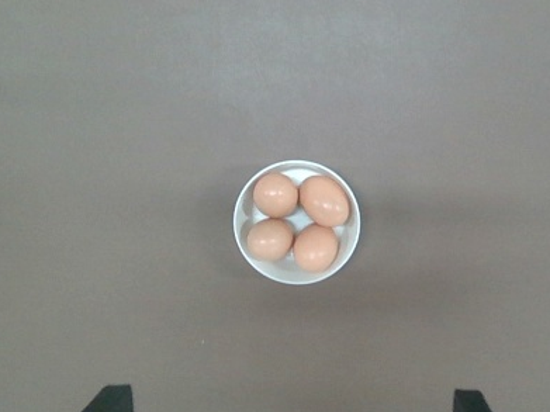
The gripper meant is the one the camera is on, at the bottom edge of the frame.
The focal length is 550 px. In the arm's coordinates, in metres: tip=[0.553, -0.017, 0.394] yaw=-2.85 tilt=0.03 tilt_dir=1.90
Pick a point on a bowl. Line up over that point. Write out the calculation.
Bowl: pixel (284, 272)
Going straight down, the gripper lands at: (318, 214)
Gap right in the picture ≈ -0.033 m
Gap up in the picture ≈ -0.058 m
Picture right, in the arm's axes = (cos(yaw), sin(yaw)) = (cos(-2.85), sin(-2.85)) = (-0.958, -0.287)
Picture up, in the arm's axes = (-sin(yaw), cos(yaw)) = (0.287, -0.958)
Move = gap right × picture right + gap up × picture up = -0.033 × (-0.958, -0.287) + (-0.058) × (0.287, -0.958) = (0.015, 0.065) m
Target = tip + move = (0.553, -0.017) + (0.015, 0.065) = (0.568, 0.048) m
Distance to move = √(0.015² + 0.065²) = 0.067 m
Lined up before moving (within 0.02 m)? 0.067 ≥ 0.02, so no
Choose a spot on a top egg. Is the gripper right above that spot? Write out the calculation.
Top egg: pixel (276, 196)
Going straight down, the gripper lands at: (318, 214)
Gap right in the picture ≈ -0.038 m
Gap up in the picture ≈ 0.019 m
Picture right, in the arm's axes = (cos(yaw), sin(yaw)) = (cos(-2.85), sin(-2.85)) = (-0.958, -0.287)
Picture up, in the arm's axes = (-sin(yaw), cos(yaw)) = (0.287, -0.958)
Move = gap right × picture right + gap up × picture up = -0.038 × (-0.958, -0.287) + 0.019 × (0.287, -0.958) = (0.042, -0.007) m
Target = tip + move = (0.553, -0.017) + (0.042, -0.007) = (0.595, -0.024) m
Distance to move = √(0.042² + (-0.007)²) = 0.043 m
Lined up (within 0.02 m)? 0.043 ≥ 0.02, so no
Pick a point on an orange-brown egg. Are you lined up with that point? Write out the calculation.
Orange-brown egg: pixel (269, 241)
Going straight down, the gripper lands at: (318, 214)
Gap right in the picture ≈ -0.046 m
Gap up in the picture ≈ -0.025 m
Picture right, in the arm's axes = (cos(yaw), sin(yaw)) = (cos(-2.85), sin(-2.85)) = (-0.958, -0.287)
Picture up, in the arm's axes = (-sin(yaw), cos(yaw)) = (0.287, -0.958)
Move = gap right × picture right + gap up × picture up = -0.046 × (-0.958, -0.287) + (-0.025) × (0.287, -0.958) = (0.037, 0.037) m
Target = tip + move = (0.553, -0.017) + (0.037, 0.037) = (0.590, 0.020) m
Distance to move = √(0.037² + 0.037²) = 0.052 m
Lined up (within 0.02 m)? 0.052 ≥ 0.02, so no
